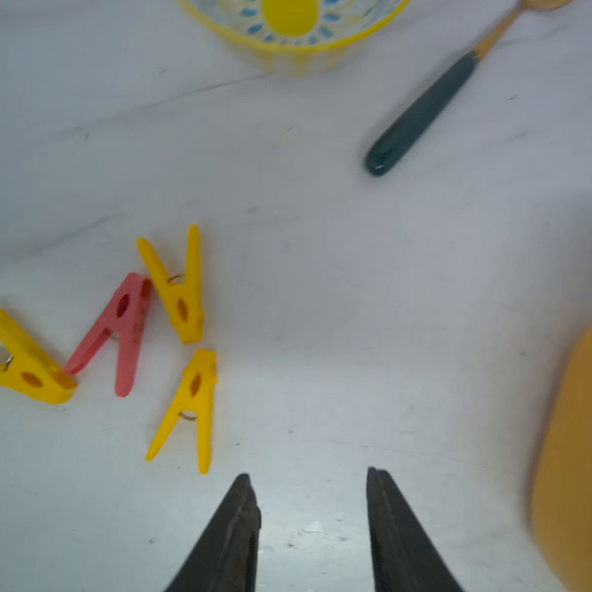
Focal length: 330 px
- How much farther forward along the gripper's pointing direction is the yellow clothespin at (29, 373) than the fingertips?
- 0.06 meters.
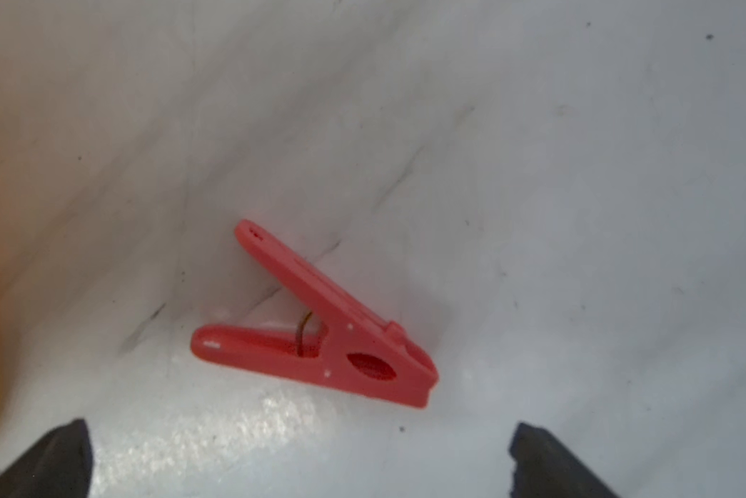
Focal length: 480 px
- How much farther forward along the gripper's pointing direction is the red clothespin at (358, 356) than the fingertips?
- 0.02 meters.
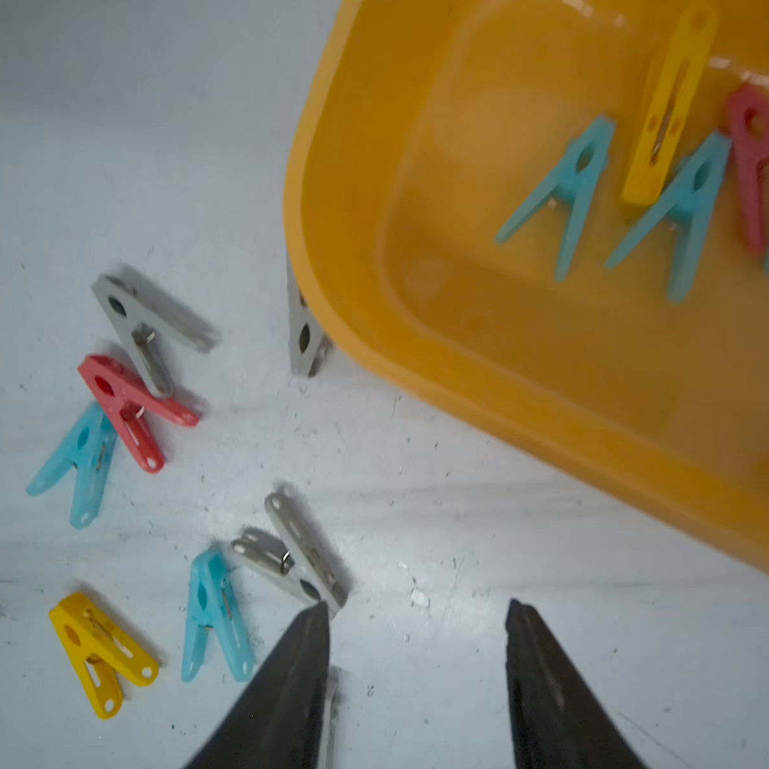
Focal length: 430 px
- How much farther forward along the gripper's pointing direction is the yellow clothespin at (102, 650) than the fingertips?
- 0.07 meters.
